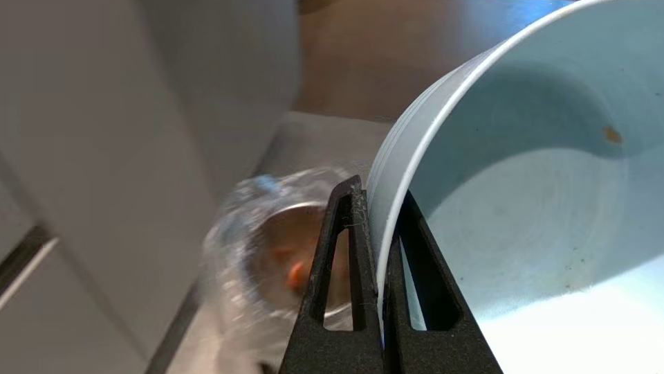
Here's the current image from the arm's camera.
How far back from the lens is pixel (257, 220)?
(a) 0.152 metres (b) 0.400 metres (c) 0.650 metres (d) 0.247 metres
c
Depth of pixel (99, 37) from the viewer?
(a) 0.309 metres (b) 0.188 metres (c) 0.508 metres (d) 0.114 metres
c
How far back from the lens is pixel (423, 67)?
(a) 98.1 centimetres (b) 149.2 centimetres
b
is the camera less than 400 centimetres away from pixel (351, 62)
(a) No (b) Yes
b
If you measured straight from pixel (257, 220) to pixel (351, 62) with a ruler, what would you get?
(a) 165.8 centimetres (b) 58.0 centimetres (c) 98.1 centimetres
c
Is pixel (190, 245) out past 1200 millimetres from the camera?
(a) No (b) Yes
a
